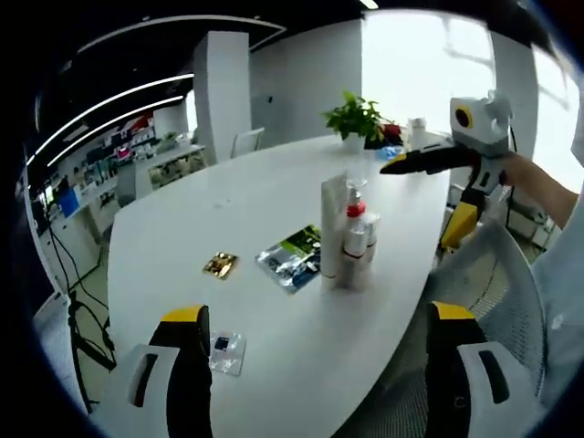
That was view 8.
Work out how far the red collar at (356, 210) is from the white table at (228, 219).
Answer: 37.3 cm.
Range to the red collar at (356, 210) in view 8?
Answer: 26.9 cm.
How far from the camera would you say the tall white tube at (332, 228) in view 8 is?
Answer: 23.7 cm.
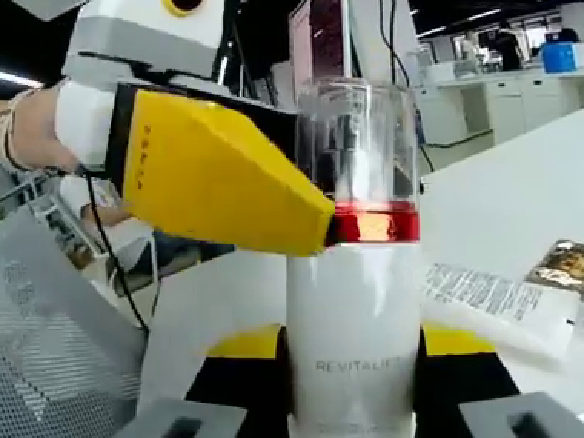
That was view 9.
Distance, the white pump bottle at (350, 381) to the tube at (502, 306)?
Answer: 13.5 cm.
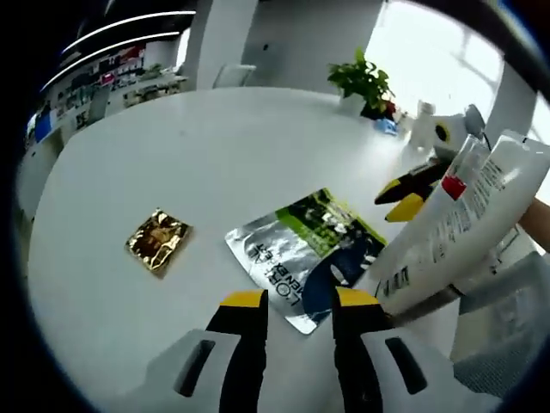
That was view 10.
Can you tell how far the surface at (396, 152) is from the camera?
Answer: 54.2 cm.
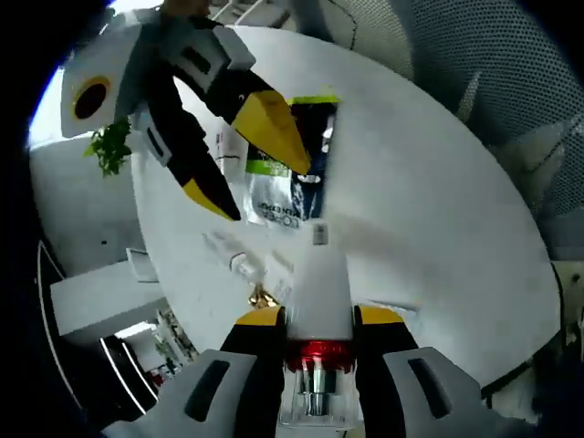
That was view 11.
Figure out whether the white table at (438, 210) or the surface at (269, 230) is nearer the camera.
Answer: The white table at (438, 210).
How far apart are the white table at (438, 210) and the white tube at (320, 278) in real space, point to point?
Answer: 11.6 cm.
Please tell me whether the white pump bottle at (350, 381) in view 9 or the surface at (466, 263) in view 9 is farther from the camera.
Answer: The surface at (466, 263) in view 9.
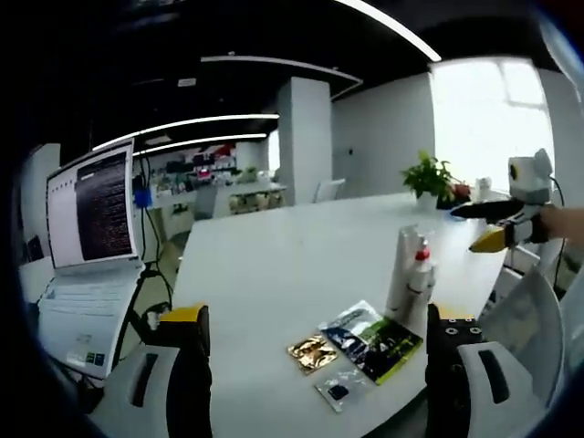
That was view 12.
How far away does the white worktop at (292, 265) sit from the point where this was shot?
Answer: 54.4 cm.
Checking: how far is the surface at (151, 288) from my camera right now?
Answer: 148.3 cm.
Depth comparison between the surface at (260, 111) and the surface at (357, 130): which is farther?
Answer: The surface at (260, 111).
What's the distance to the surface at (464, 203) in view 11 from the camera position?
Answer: 12.6 cm.
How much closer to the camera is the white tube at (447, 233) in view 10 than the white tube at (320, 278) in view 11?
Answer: 4.2 cm.
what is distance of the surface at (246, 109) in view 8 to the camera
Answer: 240.6 cm.
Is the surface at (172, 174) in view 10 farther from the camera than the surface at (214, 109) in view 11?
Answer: Yes.
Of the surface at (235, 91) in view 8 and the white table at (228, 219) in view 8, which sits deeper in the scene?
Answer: The surface at (235, 91) in view 8.
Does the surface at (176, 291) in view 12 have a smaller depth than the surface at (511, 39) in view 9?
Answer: Yes.
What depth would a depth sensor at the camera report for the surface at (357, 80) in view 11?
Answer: 15.1 cm.
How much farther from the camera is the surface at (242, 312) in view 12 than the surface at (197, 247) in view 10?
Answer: 19.6 cm.
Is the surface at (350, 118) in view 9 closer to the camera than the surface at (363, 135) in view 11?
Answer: Yes.
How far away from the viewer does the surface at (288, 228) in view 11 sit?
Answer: 22.5 cm.
